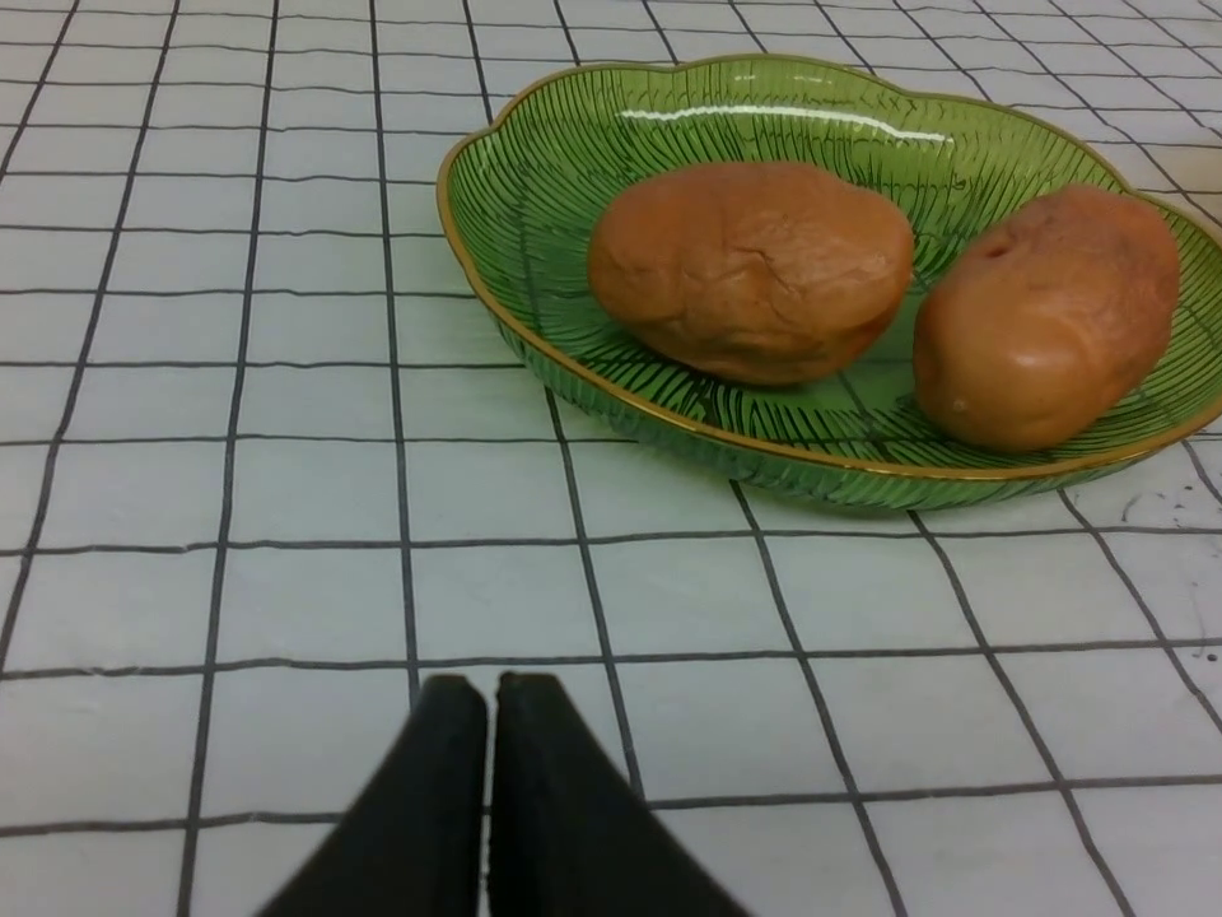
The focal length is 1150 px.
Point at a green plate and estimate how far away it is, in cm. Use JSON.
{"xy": [530, 192], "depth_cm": 42.3}
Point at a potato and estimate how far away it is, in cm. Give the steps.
Location: (752, 268)
Opposite edges: (587, 274), (912, 274)
Size in pixels = 912 - 587 = 325 px
Actual size ≈ 9.2 cm
Distance = focal length × actual size / size in pixels = 1150 × 9.2 / 325 = 32.6 cm
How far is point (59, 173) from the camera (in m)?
0.44
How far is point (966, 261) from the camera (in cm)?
32.8
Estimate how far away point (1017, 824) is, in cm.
25.3
